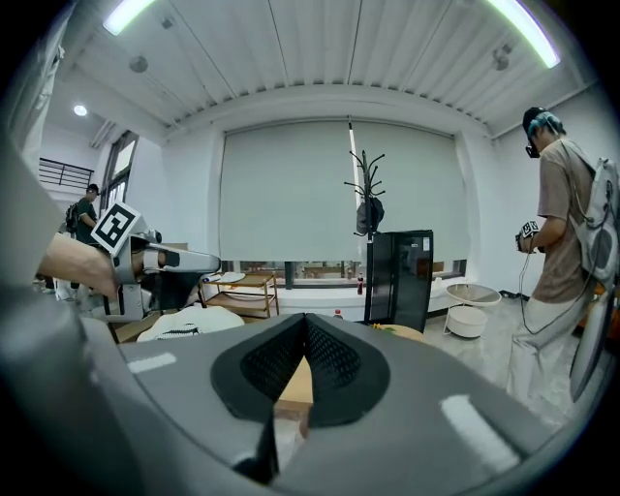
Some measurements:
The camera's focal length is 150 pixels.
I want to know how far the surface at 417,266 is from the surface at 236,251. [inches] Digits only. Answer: 72.4
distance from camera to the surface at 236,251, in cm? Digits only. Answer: 165.2
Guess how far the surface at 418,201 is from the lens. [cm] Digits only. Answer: 146.9
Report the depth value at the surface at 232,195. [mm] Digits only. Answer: 1631
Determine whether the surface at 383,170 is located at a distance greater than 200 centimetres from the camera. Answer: no
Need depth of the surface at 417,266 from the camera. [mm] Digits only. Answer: 960
